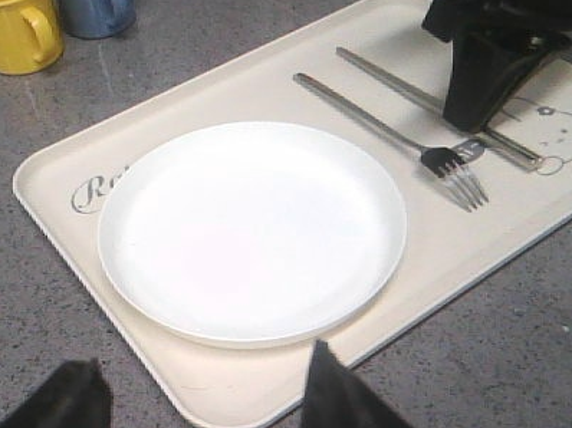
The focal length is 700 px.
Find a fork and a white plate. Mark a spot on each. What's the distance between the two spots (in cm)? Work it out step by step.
Fork: at (444, 163), depth ~ 44.6 cm
White plate: at (250, 234), depth ~ 43.2 cm
Gap in the image plane ~ 13.1 cm
Depth gap = 44.6 - 43.2 = 1.4 cm
Straight-line distance = sqrt(gap in the image plane**2 + depth gap**2) = sqrt(13.1**2 + 1.4**2) = 13.2 cm
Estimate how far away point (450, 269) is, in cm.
40.4
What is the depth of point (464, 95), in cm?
45.9
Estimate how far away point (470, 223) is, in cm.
42.6
